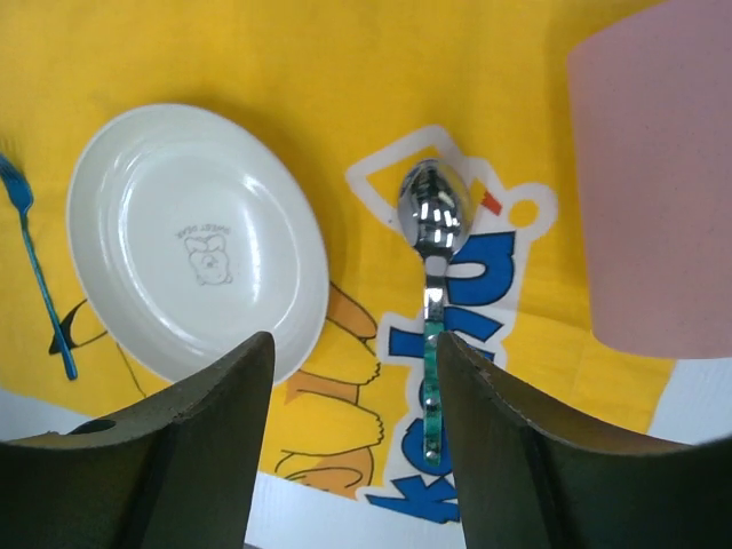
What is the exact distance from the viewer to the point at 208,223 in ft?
0.993

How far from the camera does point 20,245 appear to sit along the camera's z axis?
366 millimetres

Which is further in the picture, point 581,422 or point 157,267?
point 157,267

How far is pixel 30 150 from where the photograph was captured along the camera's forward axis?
0.329 meters

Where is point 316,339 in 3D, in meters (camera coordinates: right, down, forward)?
(-0.031, 0.038, 0.281)

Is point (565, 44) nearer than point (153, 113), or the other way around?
point (565, 44)

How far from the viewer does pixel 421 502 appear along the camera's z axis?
336 mm

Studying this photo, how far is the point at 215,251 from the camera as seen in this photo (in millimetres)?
309

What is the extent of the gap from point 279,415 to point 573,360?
0.215 m

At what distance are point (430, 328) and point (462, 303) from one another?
2.5cm

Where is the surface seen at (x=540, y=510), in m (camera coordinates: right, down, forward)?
(0.026, 0.034, 0.066)

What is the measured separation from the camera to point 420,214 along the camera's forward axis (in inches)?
9.47

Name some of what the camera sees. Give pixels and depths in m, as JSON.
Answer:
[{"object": "teal-handled spoon", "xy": [426, 389], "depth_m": 0.292}]

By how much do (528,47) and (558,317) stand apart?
145 mm

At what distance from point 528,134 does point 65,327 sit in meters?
0.396

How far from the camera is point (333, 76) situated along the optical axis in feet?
0.817

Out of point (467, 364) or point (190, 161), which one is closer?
point (467, 364)

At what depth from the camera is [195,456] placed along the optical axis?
3.05 inches
